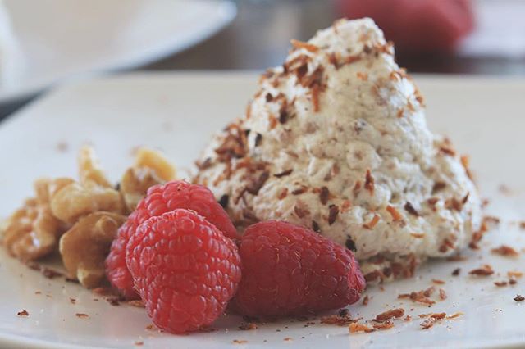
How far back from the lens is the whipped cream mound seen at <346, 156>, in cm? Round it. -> 28
